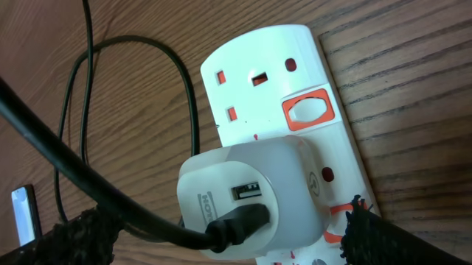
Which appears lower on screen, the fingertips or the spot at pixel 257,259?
The spot at pixel 257,259

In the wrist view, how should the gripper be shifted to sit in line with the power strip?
Right 20 mm, then up 38 mm

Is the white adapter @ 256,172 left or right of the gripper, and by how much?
Right 9 mm

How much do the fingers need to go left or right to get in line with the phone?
Left 327 mm

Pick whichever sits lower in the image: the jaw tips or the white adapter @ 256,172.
The jaw tips

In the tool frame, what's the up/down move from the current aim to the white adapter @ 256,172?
Up 19 mm

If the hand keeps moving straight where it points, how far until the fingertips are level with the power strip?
Approx. 46 mm

